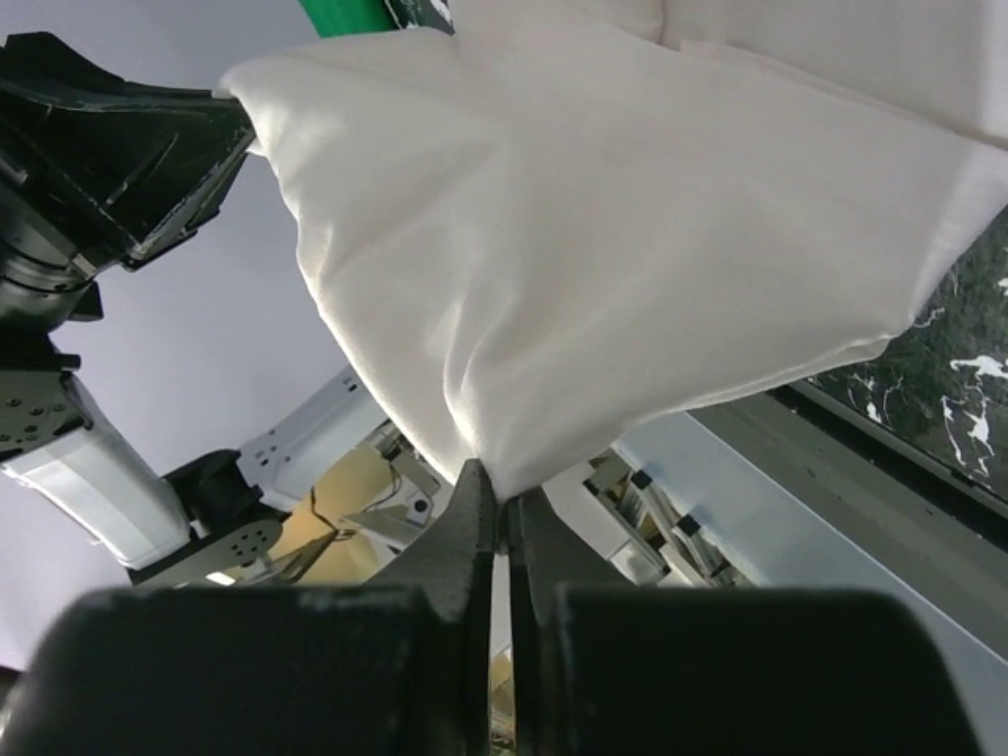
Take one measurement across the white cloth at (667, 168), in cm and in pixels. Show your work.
Actual size ≈ 16.8 cm
Edge pixels: (318, 302), (861, 94)
Apparent size = sqrt((861 - 318)^2 + (302 - 94)^2) = 581 px
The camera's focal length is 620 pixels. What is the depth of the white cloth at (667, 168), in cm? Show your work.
Distance from the camera = focal length * actual size / apparent size = 620 * 16.8 / 581 = 17.9 cm
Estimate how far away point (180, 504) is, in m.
0.513
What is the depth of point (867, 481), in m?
0.345
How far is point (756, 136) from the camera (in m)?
0.182
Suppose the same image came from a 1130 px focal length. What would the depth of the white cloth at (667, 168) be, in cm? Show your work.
Distance from the camera = focal length * actual size / apparent size = 1130 * 16.8 / 581 = 32.7 cm
